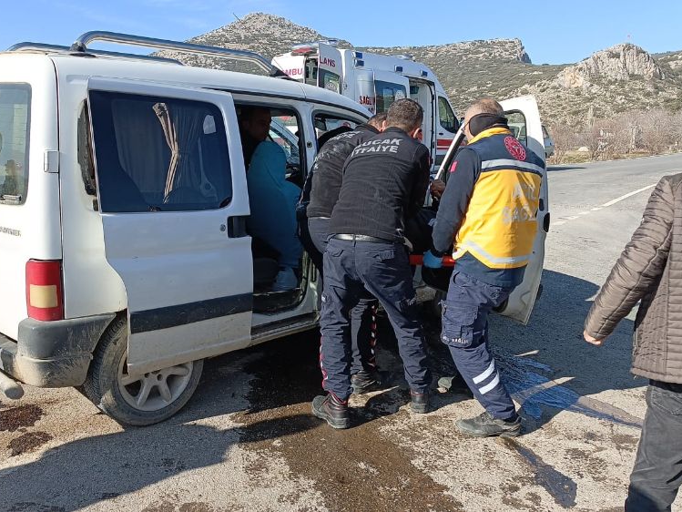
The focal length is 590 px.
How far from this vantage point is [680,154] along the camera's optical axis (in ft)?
118

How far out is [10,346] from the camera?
116 inches

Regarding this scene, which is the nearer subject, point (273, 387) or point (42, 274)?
point (42, 274)

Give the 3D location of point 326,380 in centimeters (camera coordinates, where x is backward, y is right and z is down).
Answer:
(-369, -9, 77)

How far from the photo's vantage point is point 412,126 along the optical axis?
147 inches

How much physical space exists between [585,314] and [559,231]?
4848 mm

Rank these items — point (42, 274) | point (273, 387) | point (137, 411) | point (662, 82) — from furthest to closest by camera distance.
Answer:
point (662, 82) > point (273, 387) > point (137, 411) > point (42, 274)

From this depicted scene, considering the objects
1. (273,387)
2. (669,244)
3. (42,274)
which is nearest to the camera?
(669,244)

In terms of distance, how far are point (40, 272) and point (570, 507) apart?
281 centimetres

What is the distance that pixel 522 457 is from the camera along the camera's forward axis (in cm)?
342

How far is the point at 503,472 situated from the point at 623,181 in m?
18.4

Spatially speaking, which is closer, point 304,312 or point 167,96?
point 167,96

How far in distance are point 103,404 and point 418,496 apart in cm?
174

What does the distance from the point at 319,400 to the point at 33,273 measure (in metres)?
1.88

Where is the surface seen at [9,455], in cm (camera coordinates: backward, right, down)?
(-302, -176, 105)

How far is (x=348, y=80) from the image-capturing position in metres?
11.3

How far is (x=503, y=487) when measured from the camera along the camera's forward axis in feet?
10.2

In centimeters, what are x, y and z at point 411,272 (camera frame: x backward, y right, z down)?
(-373, 43, 10)

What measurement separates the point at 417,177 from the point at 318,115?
124 centimetres

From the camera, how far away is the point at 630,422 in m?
3.93

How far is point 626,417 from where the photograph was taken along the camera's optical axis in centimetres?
399

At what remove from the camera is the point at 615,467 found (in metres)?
3.35

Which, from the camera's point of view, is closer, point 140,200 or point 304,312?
point 140,200
